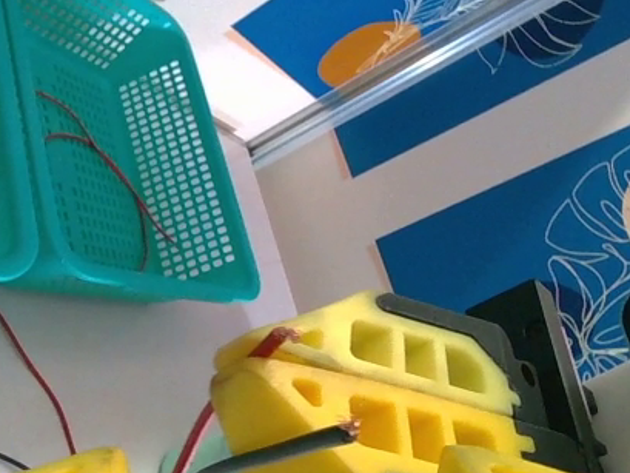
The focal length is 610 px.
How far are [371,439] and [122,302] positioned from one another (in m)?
0.49

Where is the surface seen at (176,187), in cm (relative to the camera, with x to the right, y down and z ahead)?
(-14.9, -5.3, 64.2)

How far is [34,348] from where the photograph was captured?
45.3 centimetres

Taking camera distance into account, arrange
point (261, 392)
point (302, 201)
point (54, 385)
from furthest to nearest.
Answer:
point (302, 201) → point (54, 385) → point (261, 392)

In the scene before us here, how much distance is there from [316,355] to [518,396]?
2.12 inches

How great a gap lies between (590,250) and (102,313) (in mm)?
627

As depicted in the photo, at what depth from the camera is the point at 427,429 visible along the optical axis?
12.5cm

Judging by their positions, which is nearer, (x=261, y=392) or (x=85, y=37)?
(x=261, y=392)

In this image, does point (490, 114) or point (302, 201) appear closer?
point (490, 114)

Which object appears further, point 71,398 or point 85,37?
point 85,37

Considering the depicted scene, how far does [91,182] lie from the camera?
59.4 cm

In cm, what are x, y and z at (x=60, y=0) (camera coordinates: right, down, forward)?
(-25.2, -23.4, 58.7)

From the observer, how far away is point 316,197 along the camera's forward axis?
1.01 m

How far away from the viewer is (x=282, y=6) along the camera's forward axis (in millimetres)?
784

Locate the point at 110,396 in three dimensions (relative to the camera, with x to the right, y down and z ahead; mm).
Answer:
(-175, 137, 502)

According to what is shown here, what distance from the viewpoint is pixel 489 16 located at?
907 millimetres

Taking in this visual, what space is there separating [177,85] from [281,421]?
613 millimetres

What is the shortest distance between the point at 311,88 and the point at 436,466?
2.949 feet

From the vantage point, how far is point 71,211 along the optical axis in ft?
1.81

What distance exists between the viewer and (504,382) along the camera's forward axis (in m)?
0.14

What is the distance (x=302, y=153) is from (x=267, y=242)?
0.676 ft

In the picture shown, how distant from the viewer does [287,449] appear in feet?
0.37

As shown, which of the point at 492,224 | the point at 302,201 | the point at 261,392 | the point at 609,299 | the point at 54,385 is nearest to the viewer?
the point at 261,392
